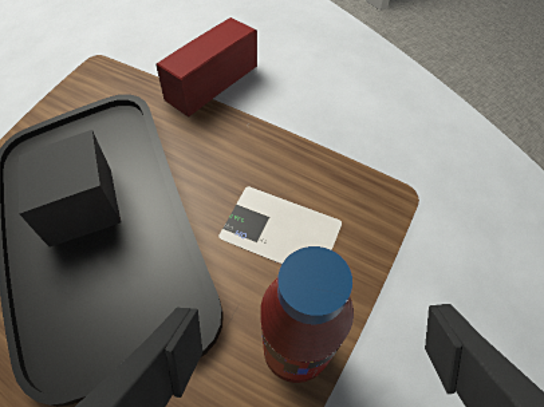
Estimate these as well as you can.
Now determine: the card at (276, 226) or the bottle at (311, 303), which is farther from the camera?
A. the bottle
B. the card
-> B
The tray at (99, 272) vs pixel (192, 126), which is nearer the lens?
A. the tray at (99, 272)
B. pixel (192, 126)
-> A
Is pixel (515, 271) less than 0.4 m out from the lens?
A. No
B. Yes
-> B
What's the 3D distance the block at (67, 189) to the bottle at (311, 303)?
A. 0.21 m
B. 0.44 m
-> A
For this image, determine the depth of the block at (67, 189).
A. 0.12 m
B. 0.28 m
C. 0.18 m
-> B
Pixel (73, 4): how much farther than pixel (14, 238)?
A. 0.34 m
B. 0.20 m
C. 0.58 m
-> B
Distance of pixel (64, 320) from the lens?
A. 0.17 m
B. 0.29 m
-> B
